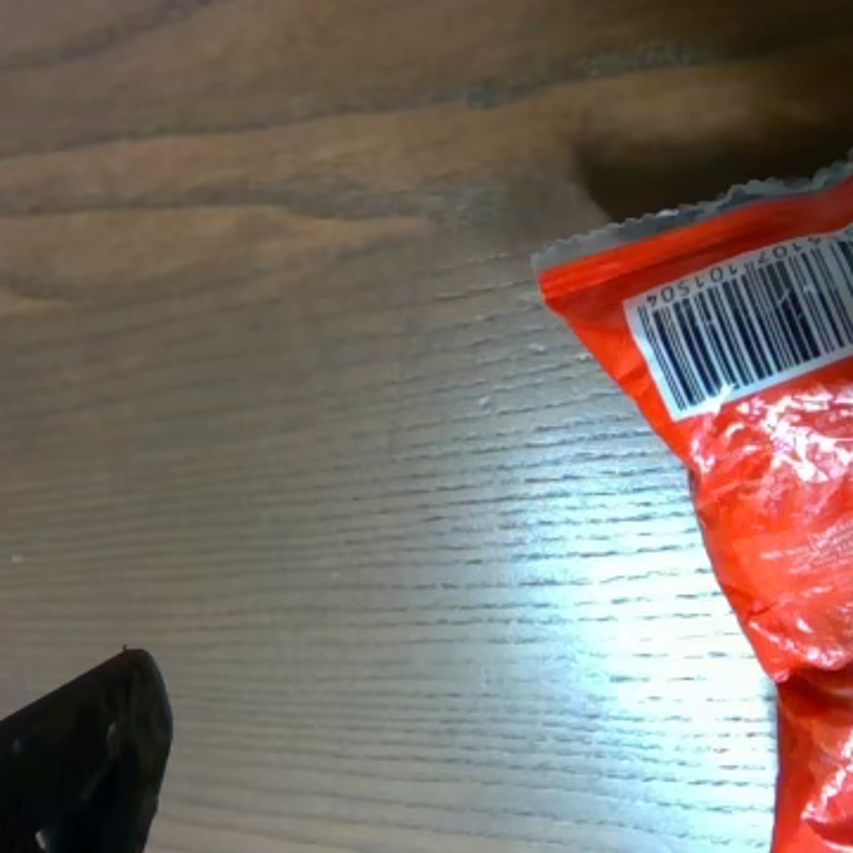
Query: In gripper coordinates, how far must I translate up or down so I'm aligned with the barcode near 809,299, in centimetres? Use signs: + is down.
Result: -4.1
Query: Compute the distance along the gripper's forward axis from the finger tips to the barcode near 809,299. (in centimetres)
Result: 3.8
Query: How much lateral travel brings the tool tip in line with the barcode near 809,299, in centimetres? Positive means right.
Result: 4.0
